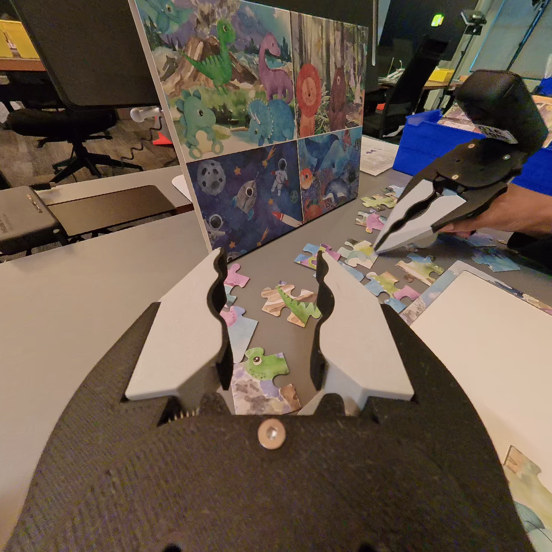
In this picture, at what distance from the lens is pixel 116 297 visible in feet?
0.75

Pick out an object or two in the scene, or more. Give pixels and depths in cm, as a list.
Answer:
- office chair [68, 128]: 142.5 cm
- blue bin [427, 143]: 47.3 cm
- grey table [89, 298]: 22.4 cm
- upright picture board [254, 119]: 23.9 cm

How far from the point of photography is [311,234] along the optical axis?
0.33 meters

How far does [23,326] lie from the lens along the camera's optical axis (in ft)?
0.65

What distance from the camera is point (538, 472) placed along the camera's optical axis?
15.2 cm

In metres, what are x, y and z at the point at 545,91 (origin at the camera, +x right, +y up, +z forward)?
(1.834, 1.252, 1.574)

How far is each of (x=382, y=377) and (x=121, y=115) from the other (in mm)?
4330

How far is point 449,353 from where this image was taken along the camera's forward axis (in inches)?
8.28

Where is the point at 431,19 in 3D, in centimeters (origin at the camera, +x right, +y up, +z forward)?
(260.5, 429.4, 387.5)

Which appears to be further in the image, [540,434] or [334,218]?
[334,218]

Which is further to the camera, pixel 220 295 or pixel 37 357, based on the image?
pixel 37 357

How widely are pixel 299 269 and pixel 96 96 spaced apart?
232mm

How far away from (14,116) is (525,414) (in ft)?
7.37

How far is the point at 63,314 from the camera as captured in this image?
0.21 meters

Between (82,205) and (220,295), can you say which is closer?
(220,295)

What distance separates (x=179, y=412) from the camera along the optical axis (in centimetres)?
6.3

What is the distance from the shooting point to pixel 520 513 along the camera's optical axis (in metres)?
0.14

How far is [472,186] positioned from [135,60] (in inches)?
13.12
